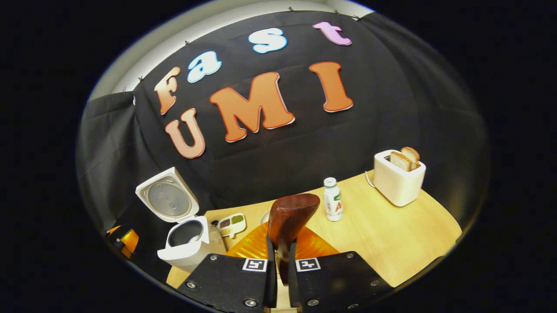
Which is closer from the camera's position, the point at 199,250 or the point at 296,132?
the point at 199,250

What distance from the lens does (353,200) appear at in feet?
1.62

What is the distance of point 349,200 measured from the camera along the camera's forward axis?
50.3 centimetres

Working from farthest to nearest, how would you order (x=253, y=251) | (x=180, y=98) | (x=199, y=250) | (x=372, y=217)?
(x=180, y=98), (x=372, y=217), (x=199, y=250), (x=253, y=251)

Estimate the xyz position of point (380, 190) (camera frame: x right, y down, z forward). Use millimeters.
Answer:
(404, 141, 437)

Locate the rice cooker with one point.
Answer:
[184, 243]

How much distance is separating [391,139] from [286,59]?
28.62 inches

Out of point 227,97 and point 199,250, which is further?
point 227,97

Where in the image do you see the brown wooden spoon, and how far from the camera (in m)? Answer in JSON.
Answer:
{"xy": [289, 220], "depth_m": 0.081}

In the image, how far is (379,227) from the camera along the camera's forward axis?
30.8cm

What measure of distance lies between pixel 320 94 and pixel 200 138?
66.9cm

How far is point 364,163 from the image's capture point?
2.160ft

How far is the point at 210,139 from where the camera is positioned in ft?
2.22

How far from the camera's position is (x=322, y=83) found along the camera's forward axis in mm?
525

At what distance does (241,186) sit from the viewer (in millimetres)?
801

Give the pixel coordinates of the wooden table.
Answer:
[392, 234]

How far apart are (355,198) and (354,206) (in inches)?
2.16

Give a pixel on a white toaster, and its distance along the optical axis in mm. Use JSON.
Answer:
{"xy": [398, 178], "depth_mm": 308}

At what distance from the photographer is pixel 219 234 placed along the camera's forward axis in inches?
17.73

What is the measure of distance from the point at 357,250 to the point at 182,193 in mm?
640

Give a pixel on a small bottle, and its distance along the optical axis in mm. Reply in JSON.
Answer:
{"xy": [333, 204], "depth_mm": 397}

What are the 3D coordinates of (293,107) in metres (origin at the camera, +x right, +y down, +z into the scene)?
(0.062, -0.263, 0.584)
